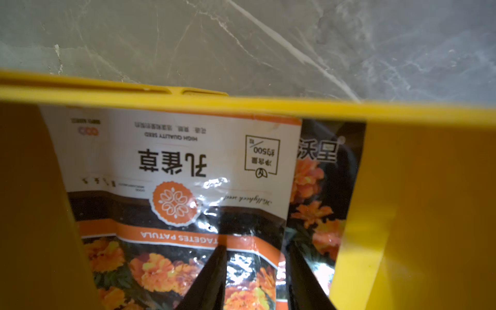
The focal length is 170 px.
> In which lateral direction, left or right, does the seed packet at column 178, row 183 sit relative to the gripper?
left
> Camera distance of the seed packet at column 178, row 183 in centimetres? Digits only.
9.5
> From what the wrist cam shows, up or down to be dead-on the seed packet at column 178, row 183?
up
